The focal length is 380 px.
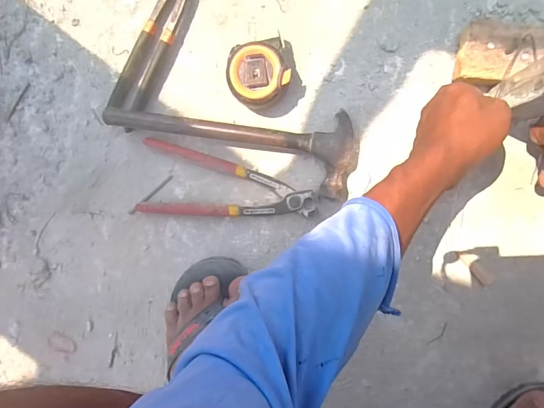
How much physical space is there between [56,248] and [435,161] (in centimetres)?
46.8

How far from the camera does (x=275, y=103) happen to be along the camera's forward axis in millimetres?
445

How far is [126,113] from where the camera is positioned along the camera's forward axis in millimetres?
435

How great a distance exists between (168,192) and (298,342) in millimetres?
308

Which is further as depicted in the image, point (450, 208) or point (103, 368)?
point (103, 368)

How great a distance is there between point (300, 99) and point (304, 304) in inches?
11.00

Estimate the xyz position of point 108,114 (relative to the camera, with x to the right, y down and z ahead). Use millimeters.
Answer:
(-186, -102, 437)

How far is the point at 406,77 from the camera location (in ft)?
1.39

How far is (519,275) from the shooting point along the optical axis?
0.42m

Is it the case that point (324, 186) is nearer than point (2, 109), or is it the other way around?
point (324, 186)

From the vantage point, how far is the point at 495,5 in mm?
398

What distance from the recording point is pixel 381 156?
0.43 metres

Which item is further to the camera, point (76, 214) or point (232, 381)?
point (76, 214)

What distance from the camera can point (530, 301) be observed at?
0.42 meters

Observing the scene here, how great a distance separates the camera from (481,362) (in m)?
0.44

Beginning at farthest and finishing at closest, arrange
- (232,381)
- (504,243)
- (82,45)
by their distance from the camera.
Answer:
(82,45), (504,243), (232,381)

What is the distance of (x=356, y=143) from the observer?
0.43 meters

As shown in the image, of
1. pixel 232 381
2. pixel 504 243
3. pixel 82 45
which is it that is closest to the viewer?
pixel 232 381

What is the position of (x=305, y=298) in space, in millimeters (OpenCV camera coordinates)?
(20, 56, 229)

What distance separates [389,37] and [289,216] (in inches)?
8.96

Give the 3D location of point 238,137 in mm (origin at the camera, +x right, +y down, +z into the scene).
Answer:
(-37, -75, 427)

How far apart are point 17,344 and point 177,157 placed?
0.35 meters
